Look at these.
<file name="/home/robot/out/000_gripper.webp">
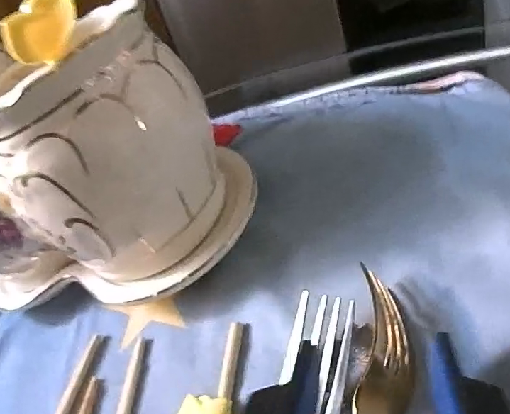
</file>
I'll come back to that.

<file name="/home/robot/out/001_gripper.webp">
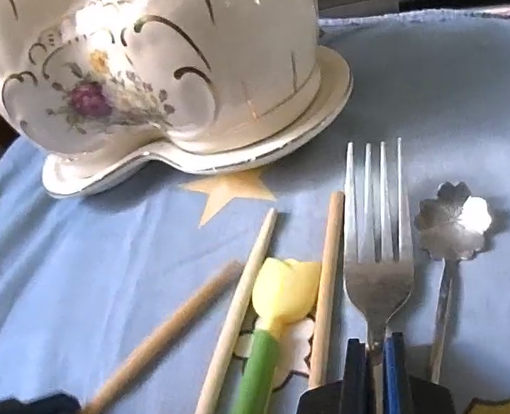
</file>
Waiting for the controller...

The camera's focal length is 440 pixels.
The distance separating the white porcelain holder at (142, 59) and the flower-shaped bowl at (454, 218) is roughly 0.126 m.
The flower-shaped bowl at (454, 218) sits 0.141 m from the camera.
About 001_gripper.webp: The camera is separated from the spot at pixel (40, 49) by 0.162 m.
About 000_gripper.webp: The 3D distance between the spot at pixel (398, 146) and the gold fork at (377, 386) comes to 0.127 m.
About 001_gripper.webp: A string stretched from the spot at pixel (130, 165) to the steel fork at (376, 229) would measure 0.126 m.
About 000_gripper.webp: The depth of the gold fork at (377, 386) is 0.124 m.
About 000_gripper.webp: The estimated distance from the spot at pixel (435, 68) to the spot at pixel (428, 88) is 0.299 m.
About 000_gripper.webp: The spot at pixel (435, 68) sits 0.498 m from the camera.
